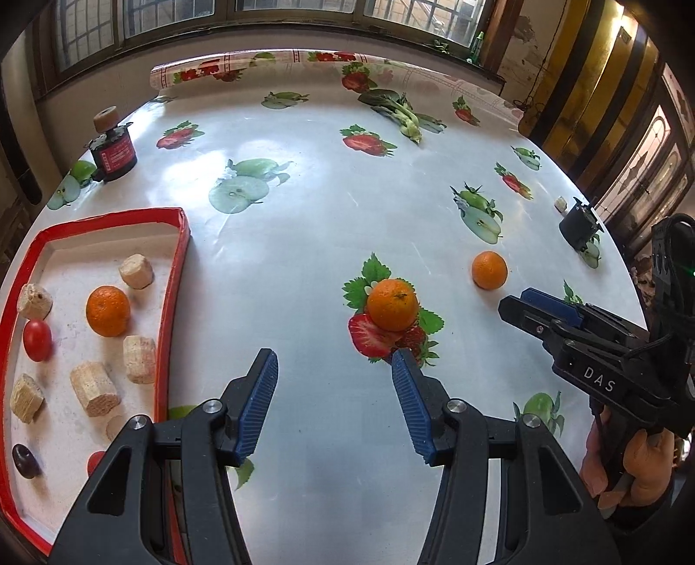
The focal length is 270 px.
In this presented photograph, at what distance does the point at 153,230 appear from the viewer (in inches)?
7.55

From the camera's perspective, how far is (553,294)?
9.30 inches

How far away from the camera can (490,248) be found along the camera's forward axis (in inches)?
9.99

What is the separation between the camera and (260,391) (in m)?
0.089

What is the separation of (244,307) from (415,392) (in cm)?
13.5

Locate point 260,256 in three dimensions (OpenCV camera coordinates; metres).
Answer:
(-0.058, -0.023, 0.205)

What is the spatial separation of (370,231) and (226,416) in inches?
7.80

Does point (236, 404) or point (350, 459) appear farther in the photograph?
point (350, 459)

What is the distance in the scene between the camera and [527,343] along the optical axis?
0.649 feet

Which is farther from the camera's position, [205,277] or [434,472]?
[205,277]

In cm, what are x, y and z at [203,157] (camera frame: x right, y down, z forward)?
(-15.7, -15.3, 26.8)

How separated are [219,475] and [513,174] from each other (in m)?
0.543

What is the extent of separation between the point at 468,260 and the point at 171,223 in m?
0.273

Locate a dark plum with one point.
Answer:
(24, 460)

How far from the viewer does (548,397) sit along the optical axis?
0.560ft

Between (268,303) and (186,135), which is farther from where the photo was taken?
(186,135)

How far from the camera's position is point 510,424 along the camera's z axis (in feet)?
0.217

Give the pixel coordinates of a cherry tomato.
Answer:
(37, 340)

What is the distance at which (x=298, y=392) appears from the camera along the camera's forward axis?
0.156 m
